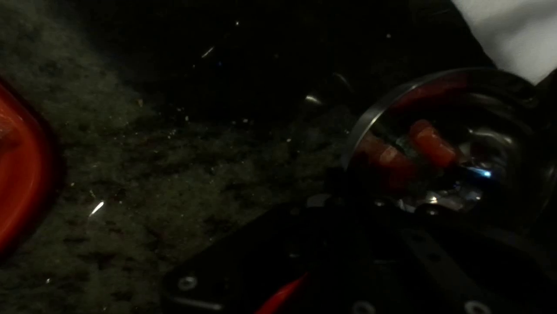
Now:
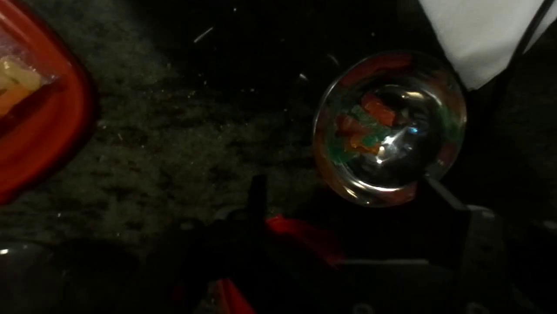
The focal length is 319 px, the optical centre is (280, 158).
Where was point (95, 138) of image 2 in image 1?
[64, 199]
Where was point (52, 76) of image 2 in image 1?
[1, 131]
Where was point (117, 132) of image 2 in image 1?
[88, 189]
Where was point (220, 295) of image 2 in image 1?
out of view
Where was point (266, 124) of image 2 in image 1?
[267, 159]
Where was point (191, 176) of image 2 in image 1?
[183, 231]
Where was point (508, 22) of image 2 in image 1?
out of view
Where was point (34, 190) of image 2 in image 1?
out of view
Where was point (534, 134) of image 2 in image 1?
out of view
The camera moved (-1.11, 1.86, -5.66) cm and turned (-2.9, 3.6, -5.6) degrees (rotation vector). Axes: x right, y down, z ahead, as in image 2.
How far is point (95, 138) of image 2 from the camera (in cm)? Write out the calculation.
In image 1: (64, 199)
Lens distortion: small
Corrected for the turn = (64, 199) rotated by (2.9, -3.6, 5.6) degrees = (32, 161)
Parallax in x = 32 - 95 = -63 px
Pixels from centre = 32 - 280 = -248 px
Depth = (focal length * move right - pixels from centre * move ahead) / parallax = (319 * (-1.11) - (-248) * (-5.66)) / (-63) = (-354.09 - 1403.68) / (-63) = -1757.77 / (-63) = 27.9 cm
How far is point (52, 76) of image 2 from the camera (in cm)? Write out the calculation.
In image 1: (1, 131)
Lens distortion: small
Corrected for the turn = (1, 131) rotated by (2.9, -3.6, 5.6) degrees = (-34, 82)
Parallax in x = -34 - 52 = -86 px
Pixels from centre = -34 - 280 = -314 px
Depth = (focal length * move right - pixels from centre * move ahead) / parallax = (319 * (-1.11) - (-314) * (-5.66)) / (-86) = (-354.09 - 1777.24) / (-86) = -2131.33 / (-86) = 24.8 cm
